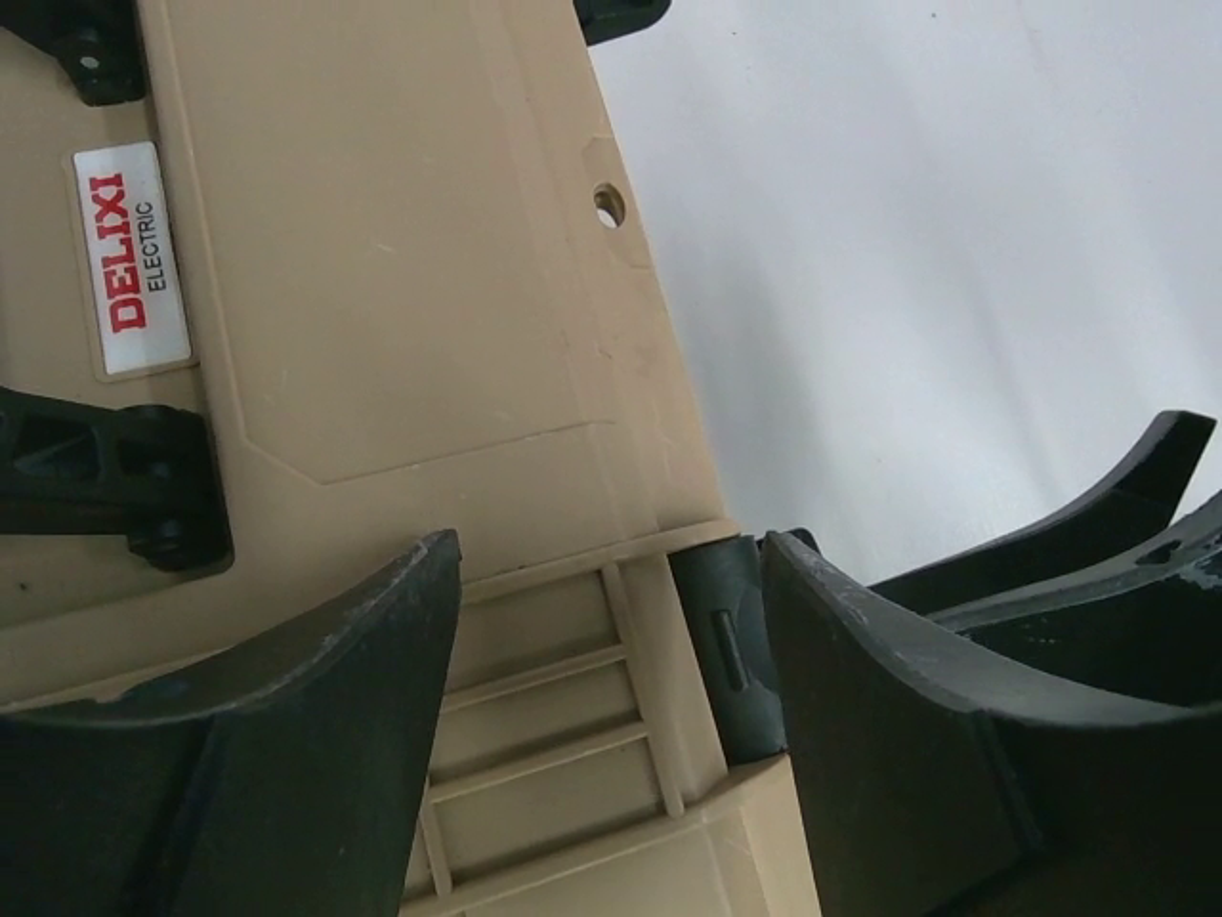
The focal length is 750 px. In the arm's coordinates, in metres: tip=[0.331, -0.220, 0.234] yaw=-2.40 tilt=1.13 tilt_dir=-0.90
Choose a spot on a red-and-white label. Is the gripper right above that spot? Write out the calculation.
Red-and-white label: at (142, 319)
Where the gripper would land: (599, 562)
Gap right in the image ≈ -0.109 m
Gap up in the image ≈ 0.060 m
Image right, in the arm's axes = (cos(yaw), sin(yaw)) = (cos(-2.40), sin(-2.40)) = (-0.737, -0.675)
Image up, in the arm's axes = (-sin(yaw), cos(yaw)) = (0.675, -0.737)
Move = gap right × image right + gap up × image up = -0.109 × (-0.737, -0.675) + 0.060 × (0.675, -0.737) = (0.121, 0.029) m
Goal = tip + move = (0.331, -0.220) + (0.121, 0.029) = (0.452, -0.191) m
Length of the move = √(0.121² + 0.029²) = 0.124 m
Lined up (within 0.02 m)? 0.124 ≥ 0.02, so no
